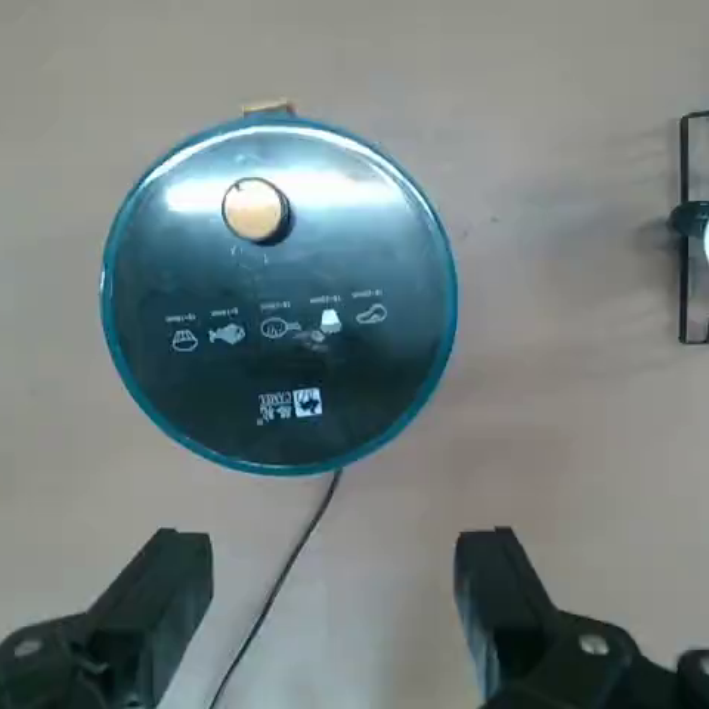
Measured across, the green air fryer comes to 20.9 cm.
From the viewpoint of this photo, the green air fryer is 33.0 cm away.
